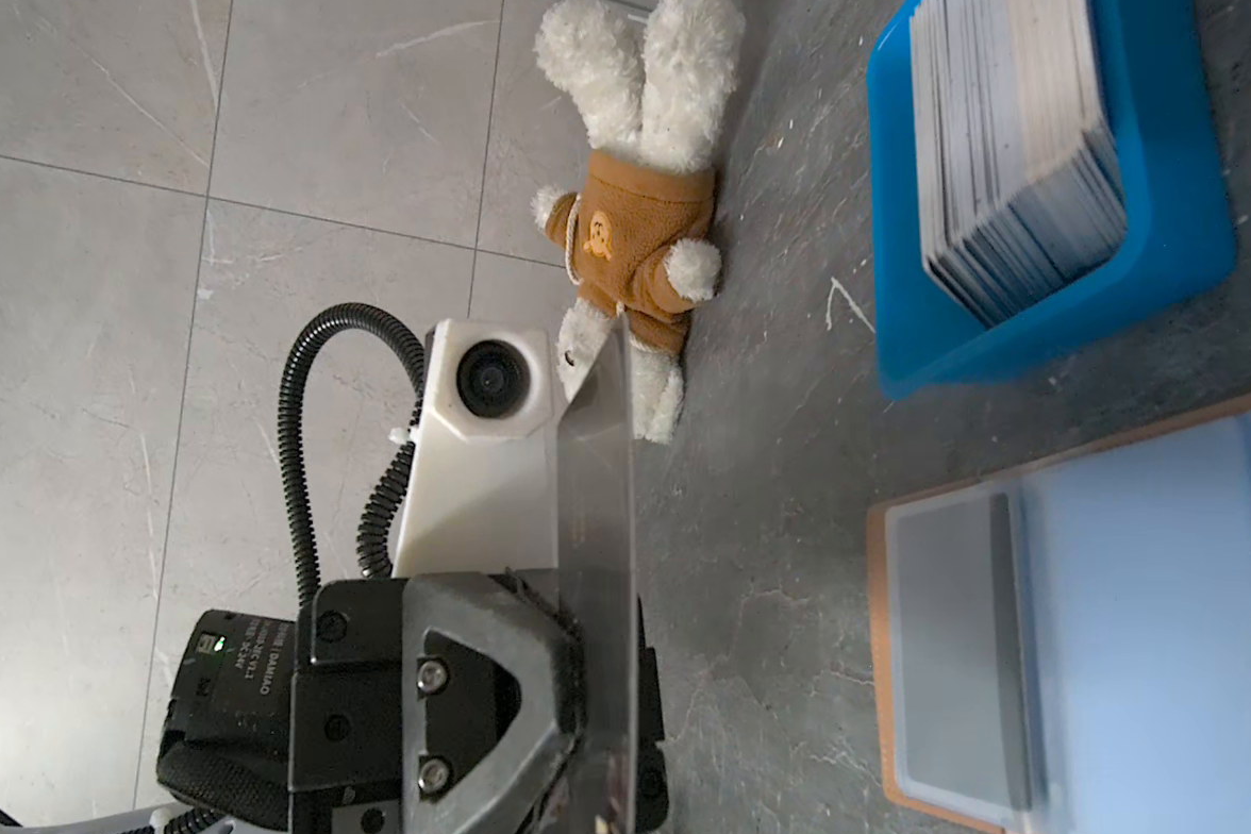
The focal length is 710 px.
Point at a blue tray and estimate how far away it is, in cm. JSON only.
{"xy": [1177, 254], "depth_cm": 16.0}
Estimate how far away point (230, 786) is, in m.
0.233
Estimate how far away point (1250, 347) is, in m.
0.167
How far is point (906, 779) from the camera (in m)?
0.252
